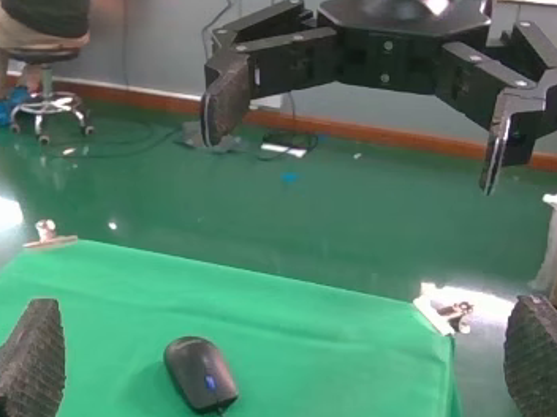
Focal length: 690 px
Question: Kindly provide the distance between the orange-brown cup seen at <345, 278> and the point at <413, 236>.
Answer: not in frame

Question: Point to a small black oval mouse.
Answer: <201, 373>

